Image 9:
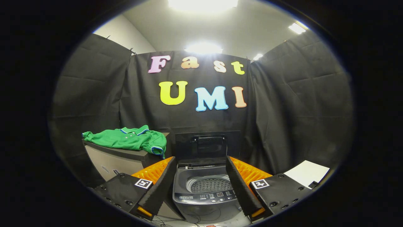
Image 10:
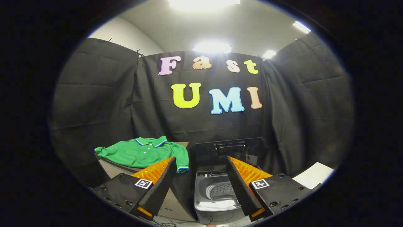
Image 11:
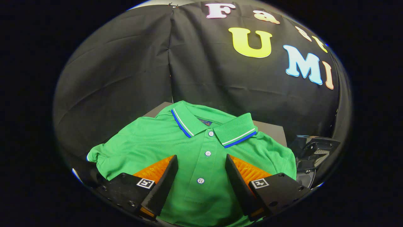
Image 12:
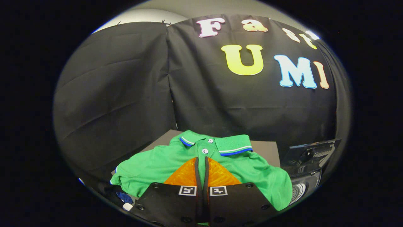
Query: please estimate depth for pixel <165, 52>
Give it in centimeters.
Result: around 67.2 centimetres
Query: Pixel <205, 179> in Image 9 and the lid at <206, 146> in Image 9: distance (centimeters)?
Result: around 25.8 centimetres
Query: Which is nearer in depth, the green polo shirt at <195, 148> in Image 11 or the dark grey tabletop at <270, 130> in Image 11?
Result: the green polo shirt
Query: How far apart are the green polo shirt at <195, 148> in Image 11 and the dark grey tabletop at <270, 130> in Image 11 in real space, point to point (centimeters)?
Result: around 18.6 centimetres
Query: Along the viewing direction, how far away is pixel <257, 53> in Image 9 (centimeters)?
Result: around 213.3 centimetres
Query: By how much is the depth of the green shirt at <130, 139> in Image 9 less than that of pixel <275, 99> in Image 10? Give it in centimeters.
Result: 70.2 centimetres
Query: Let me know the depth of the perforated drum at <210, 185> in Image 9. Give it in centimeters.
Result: around 49.9 centimetres
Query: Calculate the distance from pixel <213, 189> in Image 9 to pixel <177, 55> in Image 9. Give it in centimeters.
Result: around 164.1 centimetres
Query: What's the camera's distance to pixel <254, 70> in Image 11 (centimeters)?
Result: around 60.5 centimetres
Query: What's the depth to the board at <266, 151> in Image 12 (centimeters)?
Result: around 22.7 centimetres
